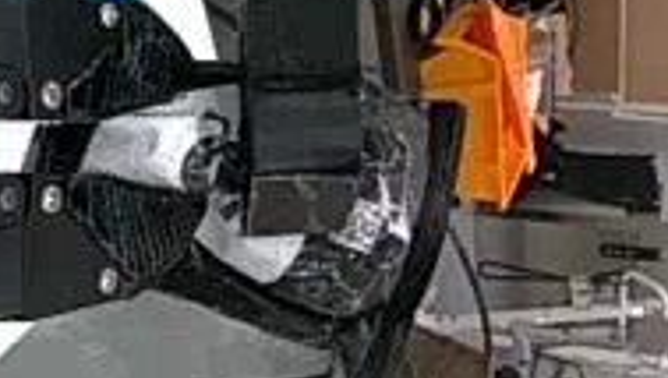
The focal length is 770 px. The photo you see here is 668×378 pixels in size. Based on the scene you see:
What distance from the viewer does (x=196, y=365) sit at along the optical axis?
87.51 inches

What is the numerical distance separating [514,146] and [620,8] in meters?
2.219

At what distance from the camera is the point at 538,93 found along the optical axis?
1592 millimetres

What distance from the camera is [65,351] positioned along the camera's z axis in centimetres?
178.8

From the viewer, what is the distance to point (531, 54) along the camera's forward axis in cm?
159.7

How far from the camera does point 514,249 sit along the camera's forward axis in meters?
5.019

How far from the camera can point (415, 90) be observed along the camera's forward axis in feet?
4.465

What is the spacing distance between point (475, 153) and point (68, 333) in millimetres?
996

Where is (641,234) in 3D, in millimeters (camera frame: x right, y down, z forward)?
(1951, 295, 4670)

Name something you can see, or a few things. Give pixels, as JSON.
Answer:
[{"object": "black packet", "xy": [337, 270]}]

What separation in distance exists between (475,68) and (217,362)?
1.358 metres

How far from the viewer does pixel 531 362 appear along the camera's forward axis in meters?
3.636

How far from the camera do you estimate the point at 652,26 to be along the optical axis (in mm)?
3270

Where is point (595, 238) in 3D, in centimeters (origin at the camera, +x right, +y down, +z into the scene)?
(168.8, 32.0, 478.9)
